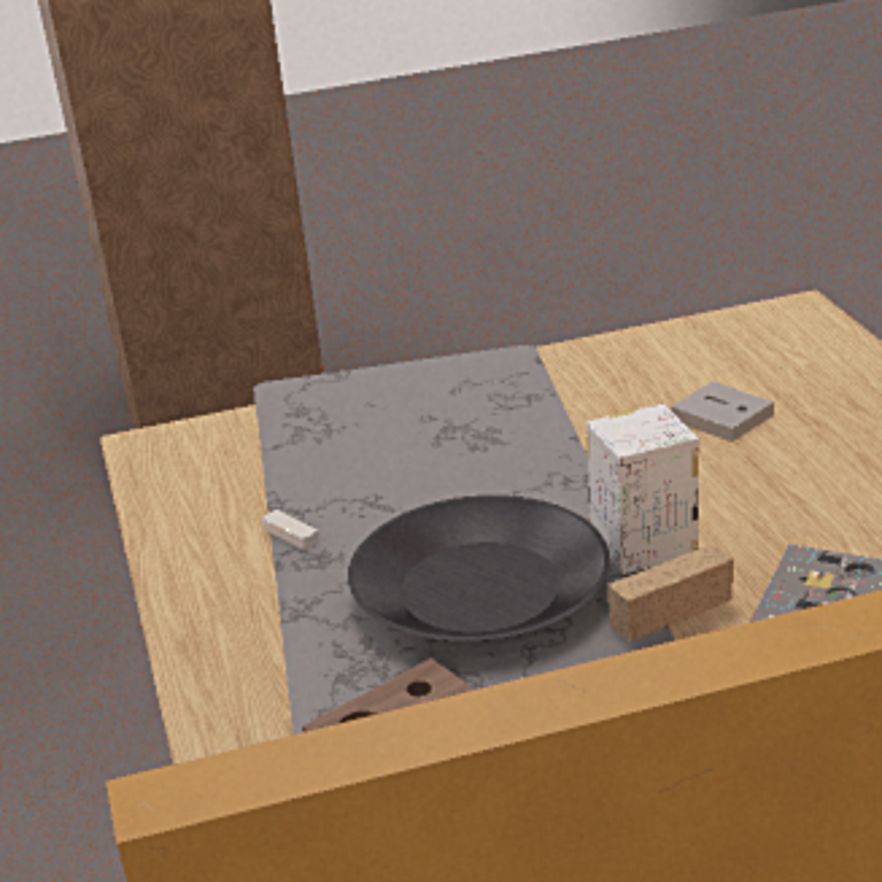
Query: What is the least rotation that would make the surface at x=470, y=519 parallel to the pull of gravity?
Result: 59 deg
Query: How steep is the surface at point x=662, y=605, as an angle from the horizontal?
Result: 89 deg
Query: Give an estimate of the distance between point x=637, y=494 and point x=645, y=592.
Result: 83 mm
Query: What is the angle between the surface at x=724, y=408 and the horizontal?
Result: 2 deg
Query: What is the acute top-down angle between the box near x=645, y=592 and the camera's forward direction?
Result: 64 deg
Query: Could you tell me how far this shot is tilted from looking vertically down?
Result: 61 deg
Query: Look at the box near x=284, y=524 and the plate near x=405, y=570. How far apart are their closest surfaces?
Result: 52 mm
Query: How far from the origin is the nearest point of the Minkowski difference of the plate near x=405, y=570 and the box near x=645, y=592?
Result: 11 mm
